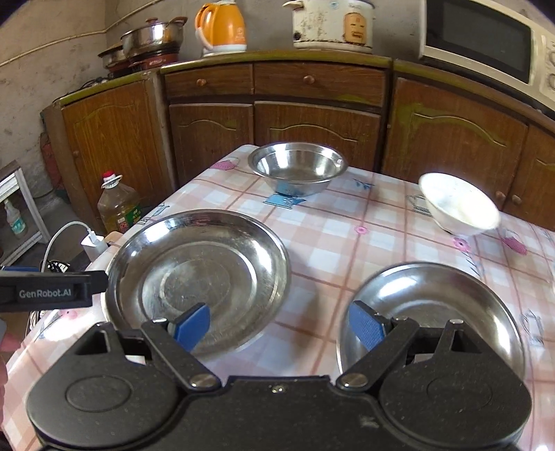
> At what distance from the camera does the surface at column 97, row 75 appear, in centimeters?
Somewhere near 124.7 centimeters.
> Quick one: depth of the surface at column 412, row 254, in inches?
About 12.4 inches.
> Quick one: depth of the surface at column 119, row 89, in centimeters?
It's about 68.2 centimeters away.
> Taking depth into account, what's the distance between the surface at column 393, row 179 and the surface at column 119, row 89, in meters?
Close to 0.944 meters.
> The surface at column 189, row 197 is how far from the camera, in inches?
It's about 16.1 inches away.
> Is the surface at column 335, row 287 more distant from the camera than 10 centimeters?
yes
